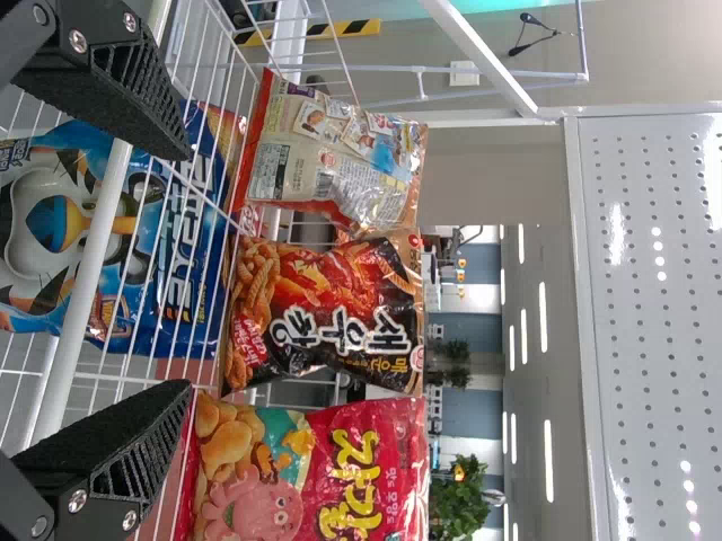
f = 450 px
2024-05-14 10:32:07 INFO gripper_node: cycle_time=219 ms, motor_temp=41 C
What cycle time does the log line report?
The log line reports a cycle time of 219 ms.
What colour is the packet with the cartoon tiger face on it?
Mostly blue
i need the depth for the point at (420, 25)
191.6 centimeters.
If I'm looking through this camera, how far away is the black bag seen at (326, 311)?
41.0 centimeters.
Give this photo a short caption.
Snack bags on a wire rack
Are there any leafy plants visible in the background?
Yes, there are leafy green plants in the background.
